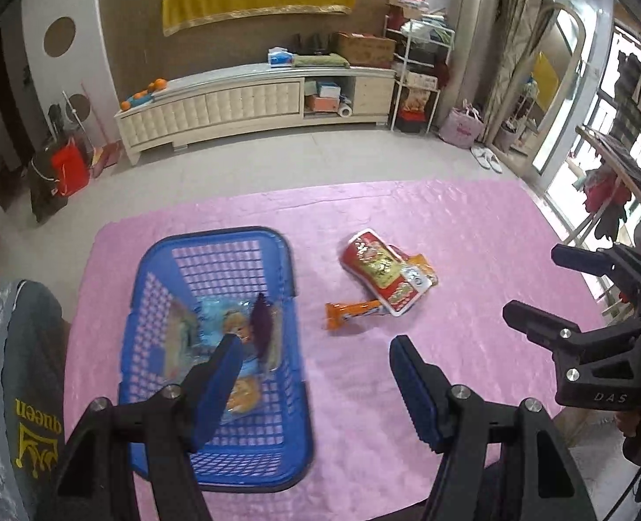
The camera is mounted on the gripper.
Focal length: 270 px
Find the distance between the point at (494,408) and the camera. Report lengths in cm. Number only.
6.5
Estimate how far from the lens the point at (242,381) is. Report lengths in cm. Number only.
27.5
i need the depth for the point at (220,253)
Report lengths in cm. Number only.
30.8
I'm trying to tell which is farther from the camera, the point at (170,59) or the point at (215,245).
point at (170,59)
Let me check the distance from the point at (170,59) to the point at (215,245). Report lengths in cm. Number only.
173.8
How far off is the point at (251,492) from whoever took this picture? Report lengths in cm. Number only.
14.4
